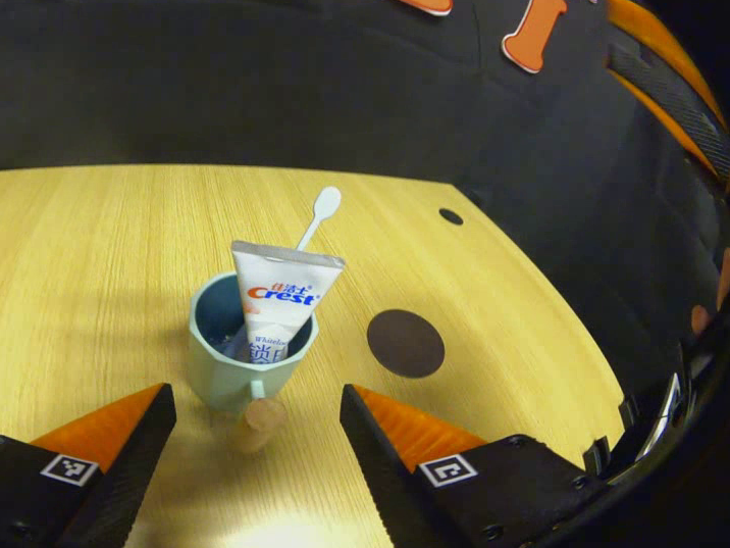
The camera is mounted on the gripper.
Give the pixel coordinates of the teal cup. Not visible? Then just say "NOT_FOUND".
Answer: (x=228, y=372)
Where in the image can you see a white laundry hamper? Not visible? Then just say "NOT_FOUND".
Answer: NOT_FOUND
Estimate the distance between the camera and the spot at (x=460, y=137).
Answer: 64.7 centimetres.
How far is it from the white toothpaste tube near (x=280, y=291) over to the spot at (x=51, y=327)? Not visible? Then just say "NOT_FOUND".
Answer: 25.0 centimetres.
What is the direct line distance between the wooden desktop near (x=14, y=301) and the spot at (x=94, y=352)? Not visible? Then just say "NOT_FOUND".
Answer: 11.6 centimetres.
Point to a dark round coaster. Not visible? Then just say "NOT_FOUND".
Answer: (x=407, y=343)
